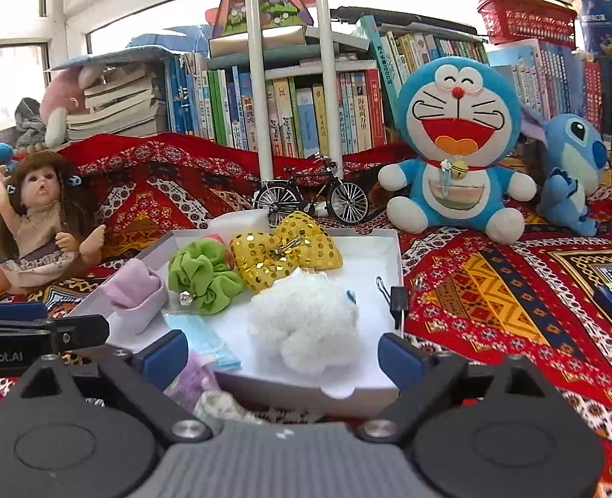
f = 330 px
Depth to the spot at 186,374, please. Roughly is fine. 17 centimetres
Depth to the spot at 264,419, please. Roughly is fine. 20 centimetres
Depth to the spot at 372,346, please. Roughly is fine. 24 centimetres
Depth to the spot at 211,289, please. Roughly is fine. 30 centimetres
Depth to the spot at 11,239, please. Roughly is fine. 36 centimetres
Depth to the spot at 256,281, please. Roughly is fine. 31 centimetres
